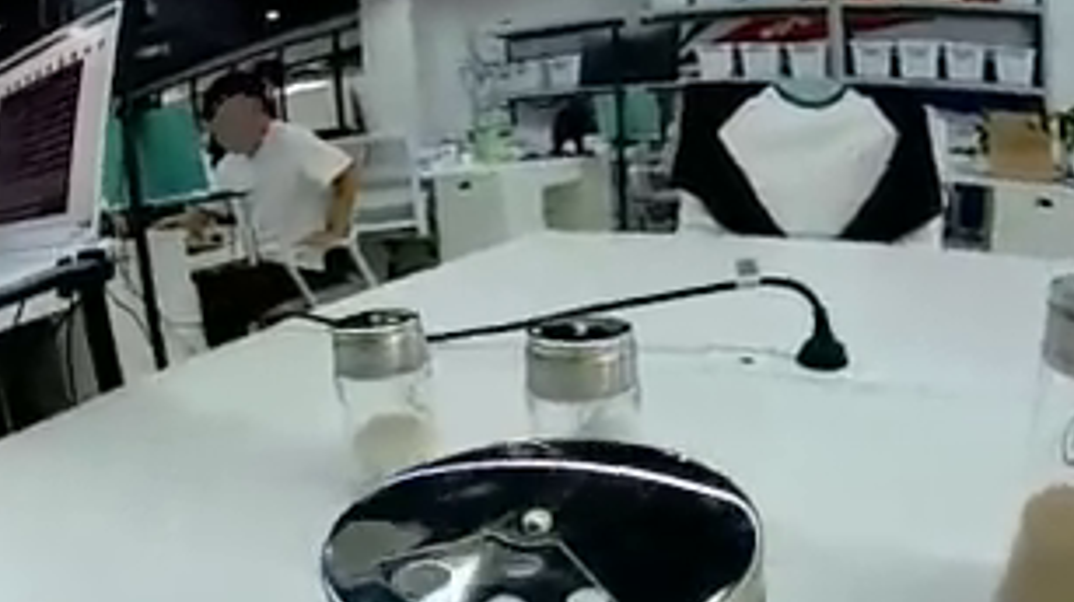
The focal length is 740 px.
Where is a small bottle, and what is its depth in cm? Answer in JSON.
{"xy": [582, 362], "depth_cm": 27.9}
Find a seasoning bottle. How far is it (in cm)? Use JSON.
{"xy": [379, 355], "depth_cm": 32.2}
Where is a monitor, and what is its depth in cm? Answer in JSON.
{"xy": [47, 99], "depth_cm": 60.1}
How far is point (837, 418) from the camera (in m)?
0.411
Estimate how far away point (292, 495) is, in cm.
36.4
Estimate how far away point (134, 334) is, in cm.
180.7
